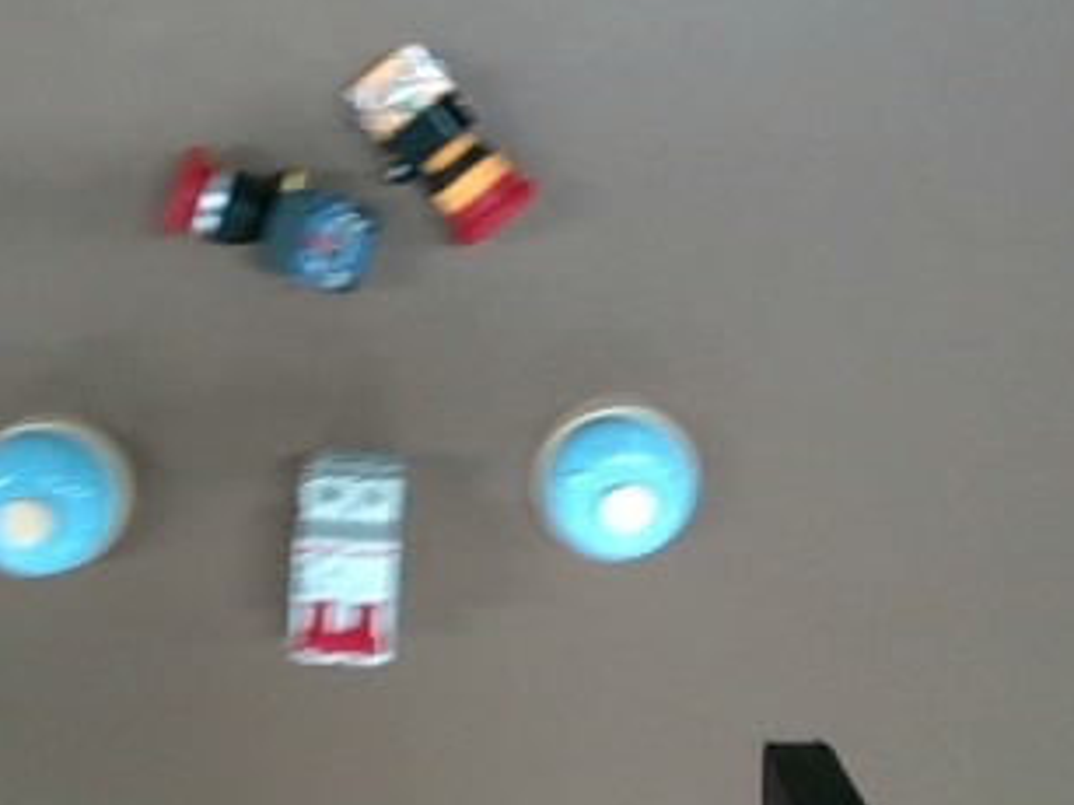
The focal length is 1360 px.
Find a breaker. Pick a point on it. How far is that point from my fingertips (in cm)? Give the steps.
Where the fingertips would meet: pixel (362, 771), depth ≈ 16.4 cm
Breaker: pixel (348, 558), depth ≈ 50.5 cm
Forward = object depth - fingertip depth = 50.5 - 16.4 = 34.1 cm
Right of the fingertips ≈ -2.8 cm
Down from the fingertips ≈ 4.5 cm
Straight-line distance = √(forward² + right² + down²) = √(34.1² + (-2.8)² + 4.5²) = 34.5 cm
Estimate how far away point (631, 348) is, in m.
0.558
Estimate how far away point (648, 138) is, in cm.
54.3
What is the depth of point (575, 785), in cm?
59.1
